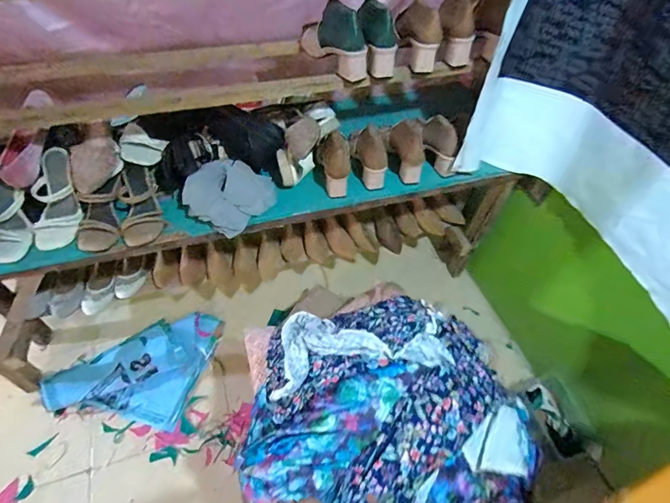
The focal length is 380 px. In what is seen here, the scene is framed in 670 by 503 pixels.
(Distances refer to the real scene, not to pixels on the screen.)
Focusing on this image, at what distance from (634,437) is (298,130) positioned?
1196 millimetres

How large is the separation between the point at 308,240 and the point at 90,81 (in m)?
0.720

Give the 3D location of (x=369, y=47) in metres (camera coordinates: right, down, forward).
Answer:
(0.071, -0.414, 0.778)

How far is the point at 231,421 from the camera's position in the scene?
1.182 m

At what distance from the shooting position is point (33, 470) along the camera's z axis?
1087 mm

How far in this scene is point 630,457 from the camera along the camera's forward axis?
101.6 centimetres

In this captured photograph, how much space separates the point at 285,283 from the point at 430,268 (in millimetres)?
594

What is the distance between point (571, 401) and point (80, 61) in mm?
1644

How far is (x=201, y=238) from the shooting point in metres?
0.885

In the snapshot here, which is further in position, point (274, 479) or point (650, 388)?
point (650, 388)

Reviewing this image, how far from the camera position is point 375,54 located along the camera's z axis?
2.578 feet

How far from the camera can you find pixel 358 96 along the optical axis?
1207 mm

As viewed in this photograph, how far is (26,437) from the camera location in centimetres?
112.9

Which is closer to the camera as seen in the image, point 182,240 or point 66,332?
point 182,240

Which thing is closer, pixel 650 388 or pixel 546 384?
pixel 650 388

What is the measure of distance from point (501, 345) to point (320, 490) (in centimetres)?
97.3

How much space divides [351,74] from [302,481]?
76.9 cm

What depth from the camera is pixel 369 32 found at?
77.5 cm

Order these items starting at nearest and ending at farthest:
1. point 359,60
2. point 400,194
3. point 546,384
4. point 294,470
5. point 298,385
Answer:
point 294,470, point 298,385, point 359,60, point 400,194, point 546,384

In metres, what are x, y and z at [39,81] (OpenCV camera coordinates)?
(-0.652, -0.374, 0.843)

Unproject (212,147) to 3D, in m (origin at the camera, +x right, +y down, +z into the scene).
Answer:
(-0.295, -0.249, 0.918)

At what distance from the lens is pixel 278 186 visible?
0.936 m

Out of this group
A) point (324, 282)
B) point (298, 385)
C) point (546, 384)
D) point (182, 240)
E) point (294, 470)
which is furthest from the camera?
point (324, 282)
